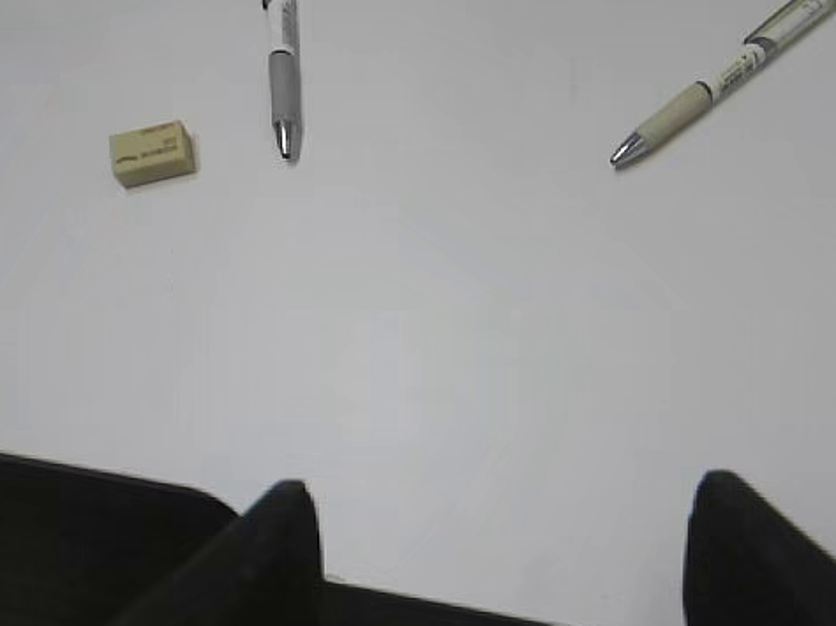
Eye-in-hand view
Sideways and up-down adjustment to point the claw at the pen @ (734,69)? (in centimeters) Round it. Right 11 cm, up 3 cm.
distance left right from fingers to the eraser @ (152,152)? (in centimeters) Round it. Left 15 cm.
would 49 cm of forward travel leave the gripper short of the eraser @ (152,152)
Write 1 for yes and 0 for no. 0
